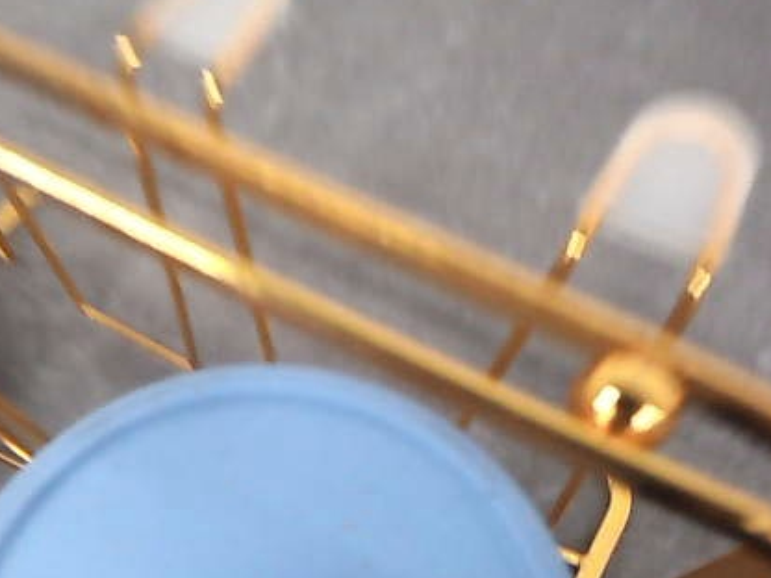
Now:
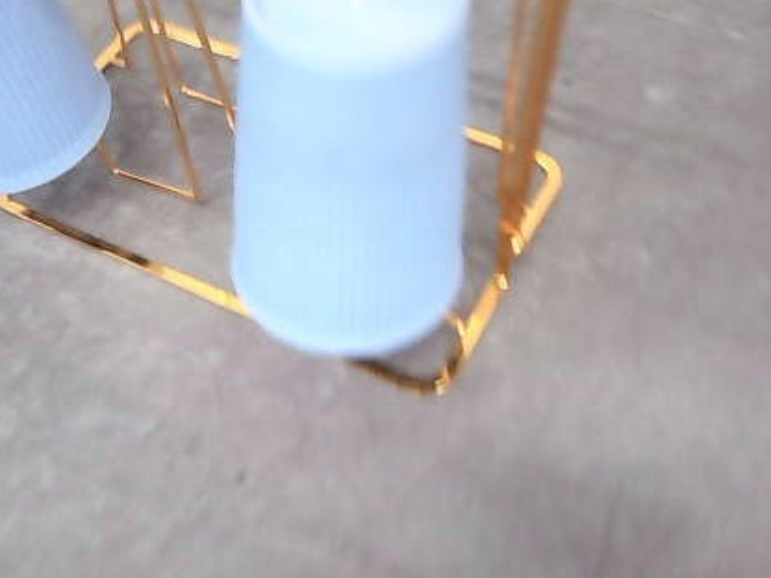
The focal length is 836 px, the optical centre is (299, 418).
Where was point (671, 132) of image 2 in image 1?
out of view
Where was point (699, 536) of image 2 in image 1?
out of view
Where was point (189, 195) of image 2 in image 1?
hidden
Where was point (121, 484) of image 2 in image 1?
out of view
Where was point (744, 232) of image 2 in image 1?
out of view
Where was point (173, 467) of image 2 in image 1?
out of view
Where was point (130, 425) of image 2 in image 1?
out of view
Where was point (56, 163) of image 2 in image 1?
out of view
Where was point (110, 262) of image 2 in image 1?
out of view
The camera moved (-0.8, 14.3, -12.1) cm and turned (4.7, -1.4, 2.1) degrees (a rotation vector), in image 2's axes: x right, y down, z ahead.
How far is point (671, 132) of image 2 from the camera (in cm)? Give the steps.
Match in image 1: out of view, so can't triangulate
Depth ≈ 36.5 cm
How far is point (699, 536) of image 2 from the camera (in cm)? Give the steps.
Match in image 1: out of view, so can't triangulate
Depth ≈ 28.7 cm
